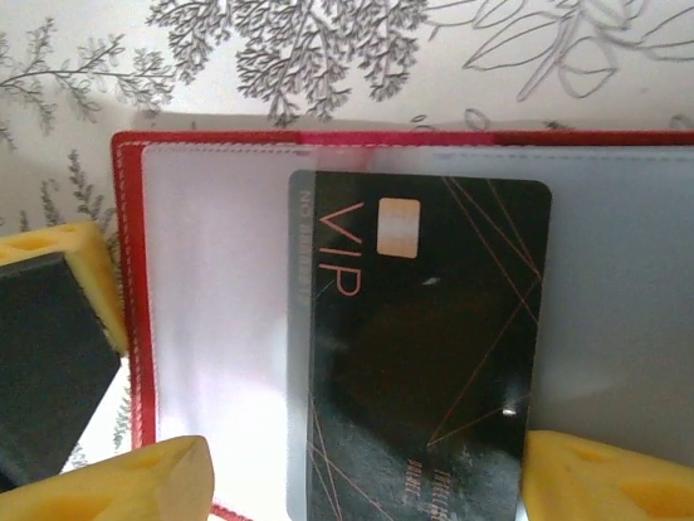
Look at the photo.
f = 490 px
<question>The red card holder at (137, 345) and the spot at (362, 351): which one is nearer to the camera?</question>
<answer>spot at (362, 351)</answer>
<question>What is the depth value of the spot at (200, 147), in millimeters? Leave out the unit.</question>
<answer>124</answer>
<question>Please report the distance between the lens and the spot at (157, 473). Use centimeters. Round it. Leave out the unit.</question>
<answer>8</answer>
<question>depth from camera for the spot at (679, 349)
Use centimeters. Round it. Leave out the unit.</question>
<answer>8</answer>
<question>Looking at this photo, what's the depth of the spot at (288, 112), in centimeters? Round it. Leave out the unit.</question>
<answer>12</answer>
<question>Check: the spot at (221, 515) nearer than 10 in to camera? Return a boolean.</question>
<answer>True</answer>
